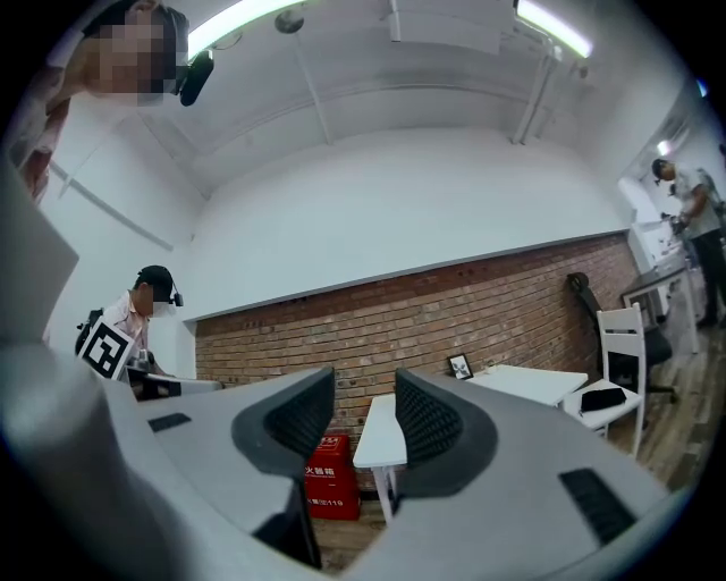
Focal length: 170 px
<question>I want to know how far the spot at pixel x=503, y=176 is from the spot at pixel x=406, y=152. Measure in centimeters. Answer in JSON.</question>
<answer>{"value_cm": 90.5}</answer>
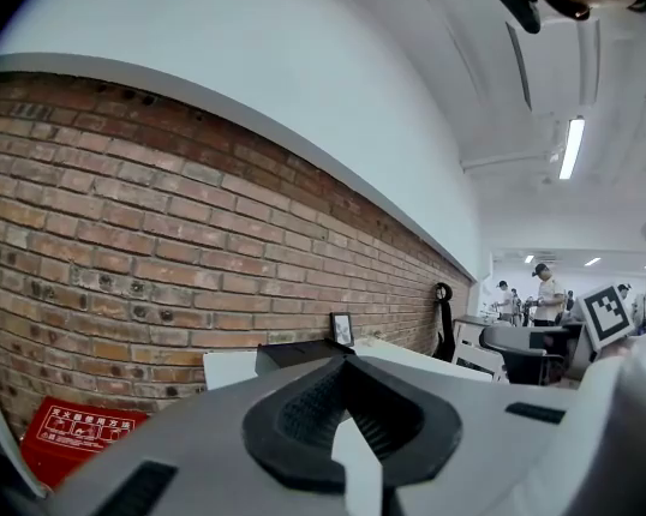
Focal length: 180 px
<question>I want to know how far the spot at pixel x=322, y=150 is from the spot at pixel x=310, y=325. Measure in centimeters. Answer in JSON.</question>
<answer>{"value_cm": 63.2}</answer>
